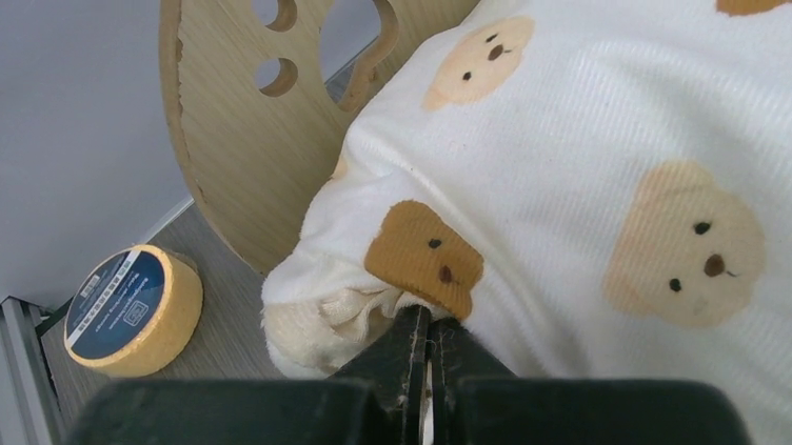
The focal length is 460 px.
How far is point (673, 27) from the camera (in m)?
0.102
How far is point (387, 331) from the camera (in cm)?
10.8
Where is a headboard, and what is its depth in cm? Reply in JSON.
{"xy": [257, 137], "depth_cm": 18.2}
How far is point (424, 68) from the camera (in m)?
0.148
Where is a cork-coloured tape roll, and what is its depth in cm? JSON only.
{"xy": [133, 315], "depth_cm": 35.7}
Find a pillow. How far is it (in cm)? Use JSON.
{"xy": [601, 189], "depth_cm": 10.4}
